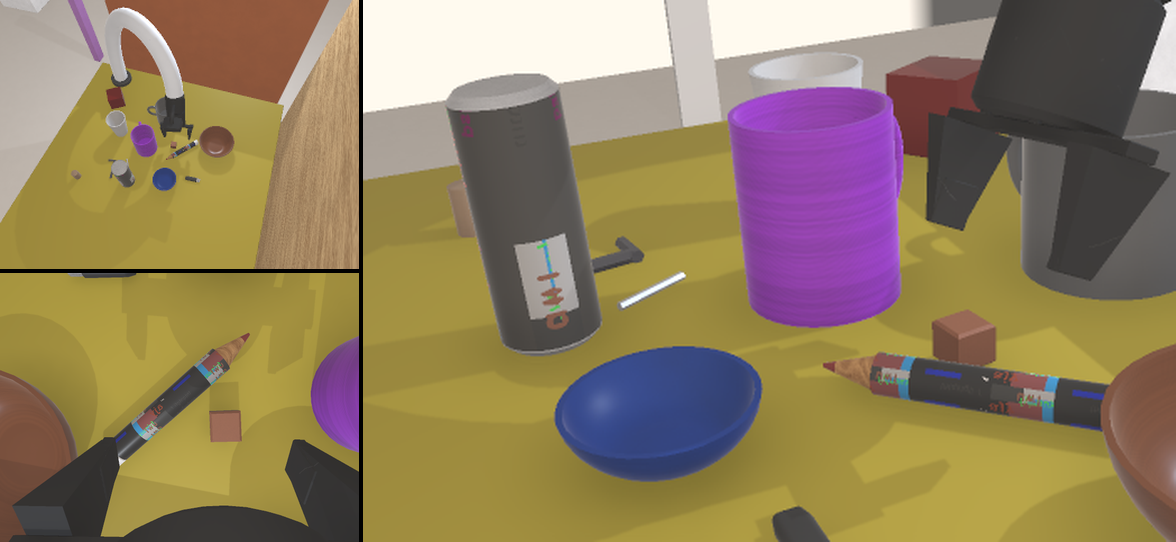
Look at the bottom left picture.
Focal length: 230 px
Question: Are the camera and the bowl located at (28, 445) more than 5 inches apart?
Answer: Yes

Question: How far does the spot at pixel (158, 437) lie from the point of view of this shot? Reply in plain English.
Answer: The range from the camera to the spot at pixel (158, 437) is 7.0 inches.

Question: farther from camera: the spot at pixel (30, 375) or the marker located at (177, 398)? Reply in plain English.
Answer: Checking the spot at pixel (30, 375) against the marker located at (177, 398), the farther from the camera turns out to be the spot at pixel (30, 375).

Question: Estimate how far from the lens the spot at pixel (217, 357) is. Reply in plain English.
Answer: The spot at pixel (217, 357) lies at roughly 6.0 inches from the camera.

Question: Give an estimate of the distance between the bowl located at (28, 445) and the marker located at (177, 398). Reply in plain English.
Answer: The direct distance between the bowl located at (28, 445) and the marker located at (177, 398) works out to 5.1 inches.

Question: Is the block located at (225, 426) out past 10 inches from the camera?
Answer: No

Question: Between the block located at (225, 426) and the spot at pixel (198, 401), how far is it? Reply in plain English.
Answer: The distance of the spot at pixel (198, 401) from the block located at (225, 426) is about 1.3 inches.

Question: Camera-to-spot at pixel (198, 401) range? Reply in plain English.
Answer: In camera coordinates, the spot at pixel (198, 401) has a depth of 6.8 inches.

